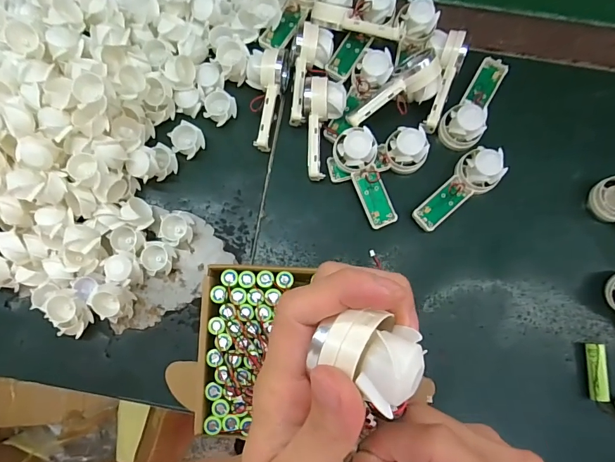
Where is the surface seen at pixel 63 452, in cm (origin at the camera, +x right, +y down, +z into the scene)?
(-48.4, 43.9, 73.1)

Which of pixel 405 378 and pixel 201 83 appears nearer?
pixel 405 378

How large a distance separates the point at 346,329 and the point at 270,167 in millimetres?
272

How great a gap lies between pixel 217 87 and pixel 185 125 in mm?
49

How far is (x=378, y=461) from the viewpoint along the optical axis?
17.2 cm

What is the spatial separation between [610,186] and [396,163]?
19.1 centimetres

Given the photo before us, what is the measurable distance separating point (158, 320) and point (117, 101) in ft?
0.649

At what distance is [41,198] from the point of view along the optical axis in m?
0.322

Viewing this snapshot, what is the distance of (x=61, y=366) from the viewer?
1.145 feet

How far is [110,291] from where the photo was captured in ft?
1.098

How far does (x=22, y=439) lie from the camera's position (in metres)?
0.762

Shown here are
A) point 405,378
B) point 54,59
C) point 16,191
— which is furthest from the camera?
point 54,59

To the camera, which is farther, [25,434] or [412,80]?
[25,434]

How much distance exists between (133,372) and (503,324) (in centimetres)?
34.7

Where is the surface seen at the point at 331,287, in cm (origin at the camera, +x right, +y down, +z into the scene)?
(0.9, 2.1, 14.3)

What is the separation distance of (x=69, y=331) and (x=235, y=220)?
18.0 centimetres

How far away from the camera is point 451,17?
16.53 inches

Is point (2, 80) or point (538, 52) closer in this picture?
point (2, 80)

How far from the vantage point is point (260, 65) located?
37.4 centimetres

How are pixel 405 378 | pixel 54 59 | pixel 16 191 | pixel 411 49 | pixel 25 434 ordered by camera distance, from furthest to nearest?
pixel 25 434, pixel 411 49, pixel 54 59, pixel 16 191, pixel 405 378

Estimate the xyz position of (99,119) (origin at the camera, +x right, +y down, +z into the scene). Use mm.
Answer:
(-173, -91, 332)

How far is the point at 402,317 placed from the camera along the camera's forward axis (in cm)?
15.6

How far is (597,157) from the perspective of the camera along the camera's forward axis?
1.282 ft
